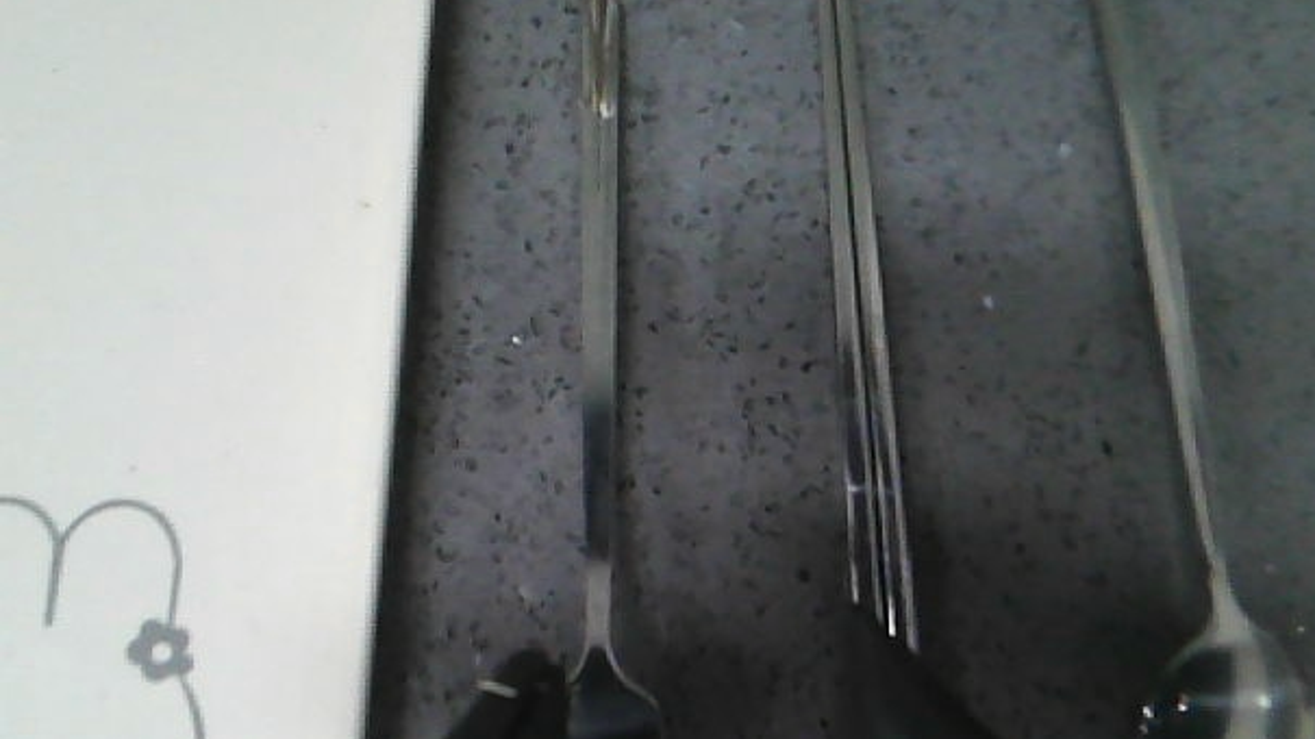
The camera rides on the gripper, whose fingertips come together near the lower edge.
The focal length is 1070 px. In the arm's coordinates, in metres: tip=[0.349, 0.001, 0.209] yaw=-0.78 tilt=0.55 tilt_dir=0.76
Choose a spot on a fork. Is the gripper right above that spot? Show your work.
Fork: at (616, 718)
Where the gripper would land: (705, 686)
Error right in the picture ≈ -0.017 m
Error up in the picture ≈ -0.006 m
Picture right, in the arm's axes = (cos(yaw), sin(yaw)) = (cos(-0.78), sin(-0.78)) = (0.711, -0.703)
Picture up, in the arm's axes = (-sin(yaw), cos(yaw)) = (0.703, 0.711)
Move = error right × picture right + error up × picture up = -0.017 × (0.711, -0.703) + (-0.006) × (0.703, 0.711) = (-0.016, 0.008) m
New position = tip + move = (0.349, 0.001) + (-0.016, 0.008) = (0.333, 0.009) m
Distance to move = √((-0.016)² + 0.008²) = 0.018 m
Lined up (within 0.02 m)? 0.018 < 0.02, so yes
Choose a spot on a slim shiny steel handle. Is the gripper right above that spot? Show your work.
Slim shiny steel handle: at (600, 9)
Where the gripper would land: (705, 686)
Error right in the picture ≈ -0.018 m
Error up in the picture ≈ 0.139 m
Picture right, in the arm's axes = (cos(yaw), sin(yaw)) = (cos(-0.78), sin(-0.78)) = (0.711, -0.703)
Picture up, in the arm's axes = (-sin(yaw), cos(yaw)) = (0.703, 0.711)
Move = error right × picture right + error up × picture up = -0.018 × (0.711, -0.703) + 0.139 × (0.703, 0.711) = (0.085, 0.111) m
New position = tip + move = (0.349, 0.001) + (0.085, 0.111) = (0.434, 0.112) m
Distance to move = √(0.085² + 0.111²) = 0.140 m
Lined up (within 0.02 m)? 0.140 ≥ 0.02, so no
